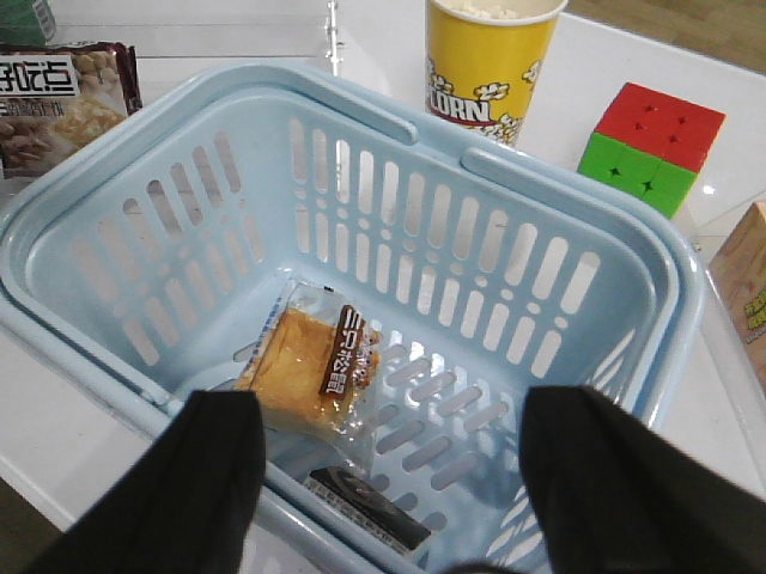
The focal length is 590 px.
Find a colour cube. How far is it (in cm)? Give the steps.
Location: (650, 142)
Opposite edges: (602, 118), (700, 168)
Size in pixels = sqrt((700 - 602)^2 + (168 - 118)^2) = 110 px
Actual size ≈ 8.6 cm
Distance from the camera = focal length * actual size / size in pixels = 590 * 8.6 / 110 = 46.1 cm
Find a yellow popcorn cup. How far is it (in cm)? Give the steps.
Location: (485, 56)
Opposite edges: (427, 72), (539, 72)
Size in pixels = 539 - 427 = 112 px
Actual size ≈ 9.2 cm
Distance from the camera = focal length * actual size / size in pixels = 590 * 9.2 / 112 = 48.5 cm
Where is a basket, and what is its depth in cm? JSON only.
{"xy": [506, 275], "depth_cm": 37.4}
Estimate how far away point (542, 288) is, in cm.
37.5
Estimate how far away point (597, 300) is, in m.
0.338
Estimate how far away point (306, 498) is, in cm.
21.8
